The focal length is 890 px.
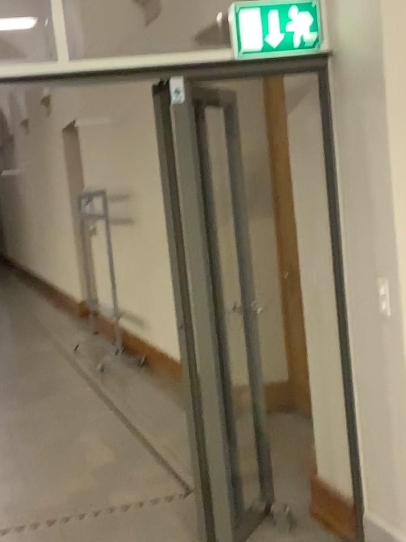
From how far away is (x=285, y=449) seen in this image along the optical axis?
16.2ft

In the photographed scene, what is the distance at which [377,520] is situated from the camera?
379 cm

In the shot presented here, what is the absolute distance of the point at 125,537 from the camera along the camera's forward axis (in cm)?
429

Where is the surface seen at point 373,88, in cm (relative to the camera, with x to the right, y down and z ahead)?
(63, -68, 335)

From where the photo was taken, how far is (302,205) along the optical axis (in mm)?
4058

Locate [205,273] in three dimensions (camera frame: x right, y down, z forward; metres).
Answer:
(0.01, 0.01, 3.82)

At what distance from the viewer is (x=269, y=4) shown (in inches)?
150

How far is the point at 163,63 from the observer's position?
11.4ft

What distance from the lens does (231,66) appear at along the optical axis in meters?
3.54

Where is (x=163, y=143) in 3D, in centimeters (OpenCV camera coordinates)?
(-16, -52, 360)

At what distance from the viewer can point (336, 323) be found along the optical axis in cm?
397

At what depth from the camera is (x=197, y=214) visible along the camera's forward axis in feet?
12.1
